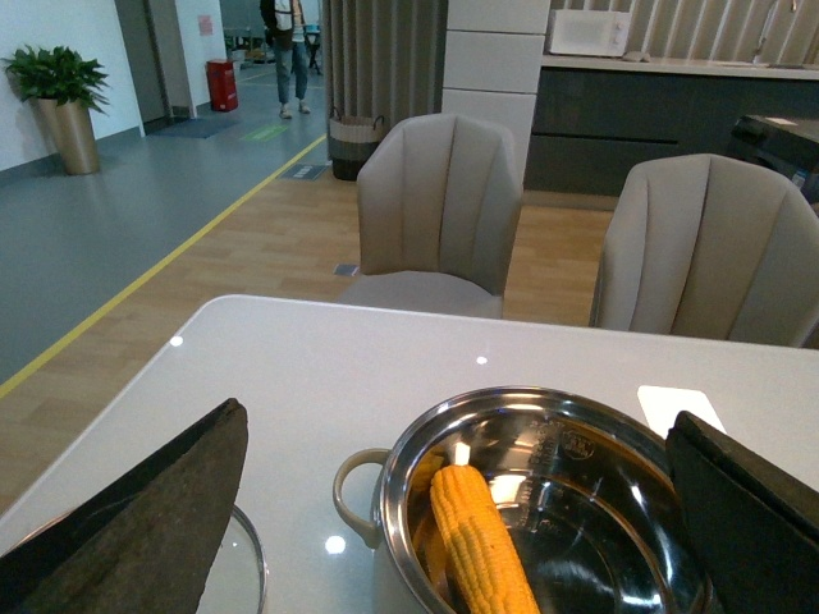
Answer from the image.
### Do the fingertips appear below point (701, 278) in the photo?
yes

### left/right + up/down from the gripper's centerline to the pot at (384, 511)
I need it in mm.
left 25, down 220

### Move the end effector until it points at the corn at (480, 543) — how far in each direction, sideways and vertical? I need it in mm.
right 42, down 248

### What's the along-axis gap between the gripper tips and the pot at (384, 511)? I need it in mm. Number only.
156

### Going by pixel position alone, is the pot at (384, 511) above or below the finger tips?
below

